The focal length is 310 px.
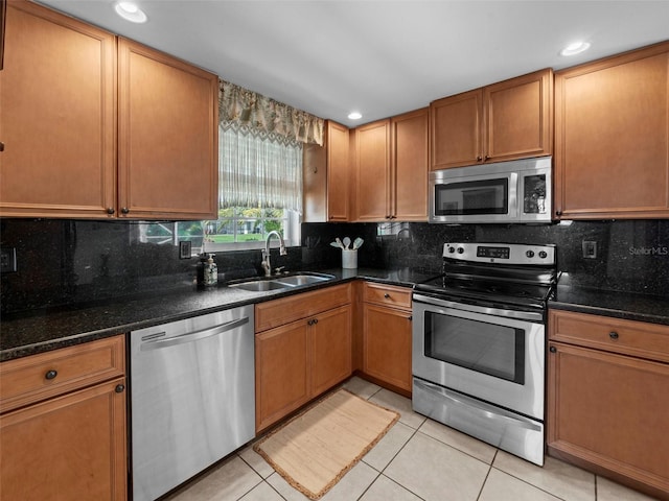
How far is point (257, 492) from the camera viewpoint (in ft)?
5.21

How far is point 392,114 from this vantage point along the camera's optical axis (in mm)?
2701

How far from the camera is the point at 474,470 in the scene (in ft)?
5.67

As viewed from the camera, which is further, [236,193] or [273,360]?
[236,193]

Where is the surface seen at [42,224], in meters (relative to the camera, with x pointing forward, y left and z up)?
(1.58, 1.48, 0.13)

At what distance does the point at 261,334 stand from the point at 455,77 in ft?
6.74

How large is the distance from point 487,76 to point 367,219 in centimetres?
141

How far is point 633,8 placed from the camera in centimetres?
140

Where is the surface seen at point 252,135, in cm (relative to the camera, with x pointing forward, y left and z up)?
(251, 66, 93)

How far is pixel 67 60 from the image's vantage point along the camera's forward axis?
141 centimetres

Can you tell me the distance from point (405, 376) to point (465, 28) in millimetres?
2227

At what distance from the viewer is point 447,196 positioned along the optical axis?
2.36 metres

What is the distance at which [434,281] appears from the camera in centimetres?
238

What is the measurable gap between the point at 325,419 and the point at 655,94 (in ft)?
8.97

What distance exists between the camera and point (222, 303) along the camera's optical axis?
170cm

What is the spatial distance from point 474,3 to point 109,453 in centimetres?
249

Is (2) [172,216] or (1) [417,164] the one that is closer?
(2) [172,216]

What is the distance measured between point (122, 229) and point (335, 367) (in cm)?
174

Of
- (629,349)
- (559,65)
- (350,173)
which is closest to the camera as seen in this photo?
(629,349)

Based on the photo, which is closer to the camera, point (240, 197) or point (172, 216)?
point (172, 216)

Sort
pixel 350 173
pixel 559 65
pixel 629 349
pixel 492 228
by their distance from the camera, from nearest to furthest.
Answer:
pixel 629 349, pixel 559 65, pixel 492 228, pixel 350 173

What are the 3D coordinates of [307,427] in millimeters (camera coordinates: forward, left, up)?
(2076, 177, -1178)

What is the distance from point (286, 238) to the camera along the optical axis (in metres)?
2.98
